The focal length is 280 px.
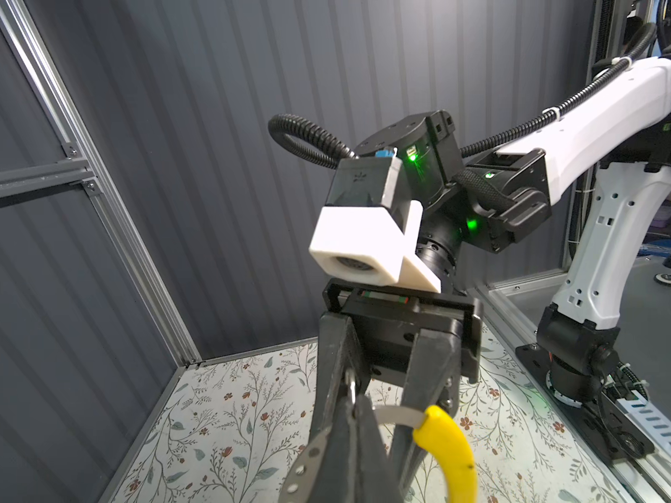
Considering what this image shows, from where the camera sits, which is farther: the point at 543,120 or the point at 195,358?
the point at 195,358

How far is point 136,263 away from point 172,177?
20.2 centimetres

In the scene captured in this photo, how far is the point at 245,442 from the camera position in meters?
0.498

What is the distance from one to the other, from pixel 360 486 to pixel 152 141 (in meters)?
0.671

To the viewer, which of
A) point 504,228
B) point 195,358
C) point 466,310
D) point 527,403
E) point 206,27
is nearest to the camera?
point 466,310

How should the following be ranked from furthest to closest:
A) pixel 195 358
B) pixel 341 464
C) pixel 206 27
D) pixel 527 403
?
pixel 195 358 > pixel 206 27 > pixel 527 403 > pixel 341 464

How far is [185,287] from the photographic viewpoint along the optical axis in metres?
0.698

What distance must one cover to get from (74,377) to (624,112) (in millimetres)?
808

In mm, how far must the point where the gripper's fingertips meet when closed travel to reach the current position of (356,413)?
12

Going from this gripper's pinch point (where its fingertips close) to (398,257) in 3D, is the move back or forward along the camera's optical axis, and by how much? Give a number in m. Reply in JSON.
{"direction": "forward", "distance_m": 0.023}

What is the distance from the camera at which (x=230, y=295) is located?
708 millimetres

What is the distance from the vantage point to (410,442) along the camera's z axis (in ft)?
0.416

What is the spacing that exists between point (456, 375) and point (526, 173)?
16.9cm

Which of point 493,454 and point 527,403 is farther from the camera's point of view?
point 527,403

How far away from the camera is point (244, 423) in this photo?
0.531m

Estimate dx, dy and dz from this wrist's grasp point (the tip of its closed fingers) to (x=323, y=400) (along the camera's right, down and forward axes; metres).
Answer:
(-0.011, 0.022, 0.055)

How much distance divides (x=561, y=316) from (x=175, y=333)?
31.45 inches

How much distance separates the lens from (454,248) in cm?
22.7

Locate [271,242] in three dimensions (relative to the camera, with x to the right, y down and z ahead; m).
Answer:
(-0.145, -0.020, 0.655)

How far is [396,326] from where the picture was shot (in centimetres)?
15.9

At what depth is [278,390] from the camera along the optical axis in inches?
22.86

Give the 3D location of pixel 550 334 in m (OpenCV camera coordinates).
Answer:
(0.312, 0.113, 0.390)

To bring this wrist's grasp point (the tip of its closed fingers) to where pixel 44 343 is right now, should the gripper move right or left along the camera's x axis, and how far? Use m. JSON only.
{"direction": "left", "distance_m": 0.447}

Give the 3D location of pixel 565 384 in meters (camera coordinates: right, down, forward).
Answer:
(0.349, 0.188, 0.407)

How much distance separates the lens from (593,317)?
0.348 m

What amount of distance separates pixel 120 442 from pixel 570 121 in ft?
2.680

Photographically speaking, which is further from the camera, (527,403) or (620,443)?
(527,403)
